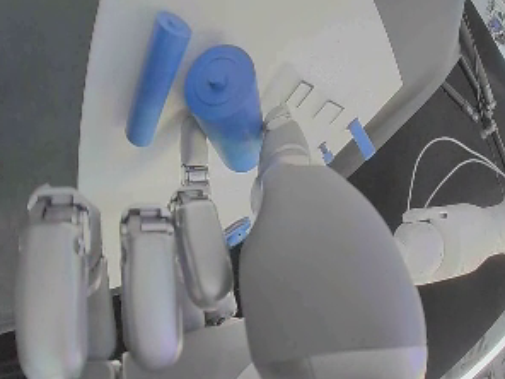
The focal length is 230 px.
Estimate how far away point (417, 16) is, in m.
0.169
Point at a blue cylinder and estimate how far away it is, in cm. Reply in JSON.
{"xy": [171, 34], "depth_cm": 7.0}
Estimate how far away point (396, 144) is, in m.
0.657
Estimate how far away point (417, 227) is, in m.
0.329
